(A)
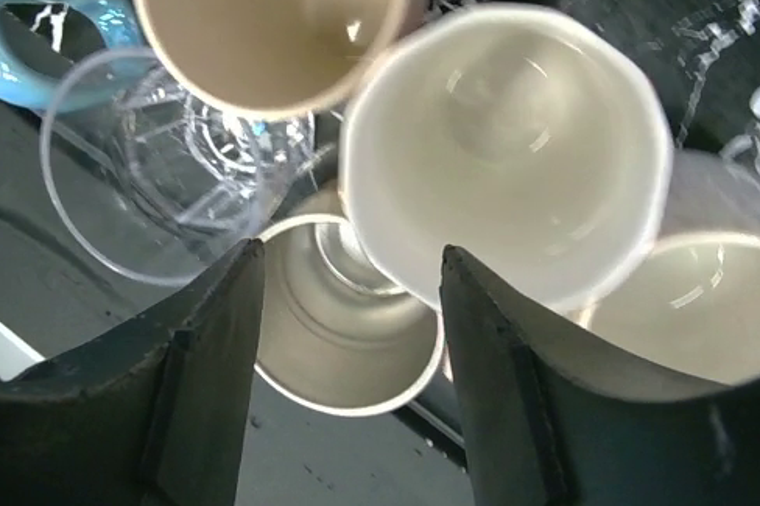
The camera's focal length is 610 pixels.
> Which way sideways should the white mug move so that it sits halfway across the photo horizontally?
Left.
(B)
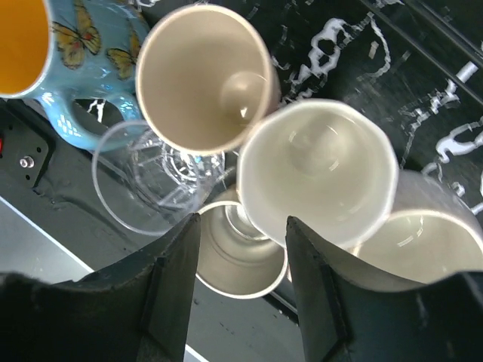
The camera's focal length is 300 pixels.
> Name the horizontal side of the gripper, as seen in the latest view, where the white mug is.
Right.
